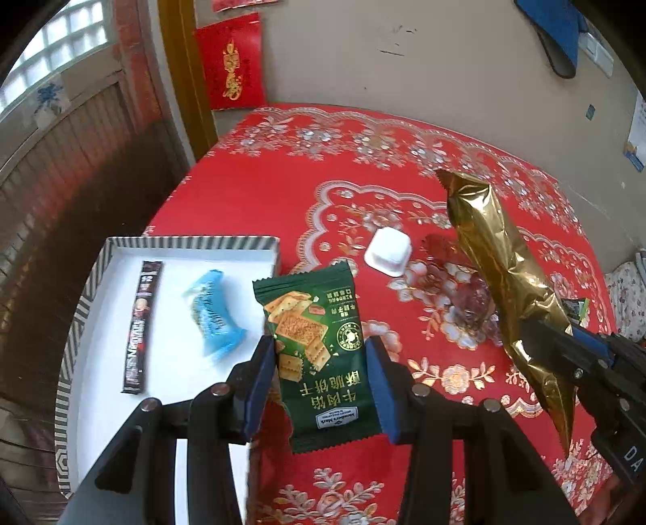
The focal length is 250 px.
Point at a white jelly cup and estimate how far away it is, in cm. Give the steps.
Pixel: (388, 250)
Opposite edges: (370, 242), (409, 260)
Span in pixels = √((409 − 370)² + (260 − 242)²) = 43 px
Actual span ≈ 4.4 cm
Distance = focal length × actual span ÷ span in pixels = 250 × 4.4 ÷ 43 = 25.6 cm
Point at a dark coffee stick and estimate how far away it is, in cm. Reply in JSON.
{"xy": [143, 323], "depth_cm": 19.7}
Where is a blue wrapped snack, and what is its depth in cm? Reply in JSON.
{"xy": [212, 313], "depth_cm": 18.7}
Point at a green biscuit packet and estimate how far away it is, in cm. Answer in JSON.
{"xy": [318, 343], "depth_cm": 11.8}
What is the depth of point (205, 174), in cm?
33.1
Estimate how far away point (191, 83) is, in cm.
40.9
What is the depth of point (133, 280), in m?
0.23
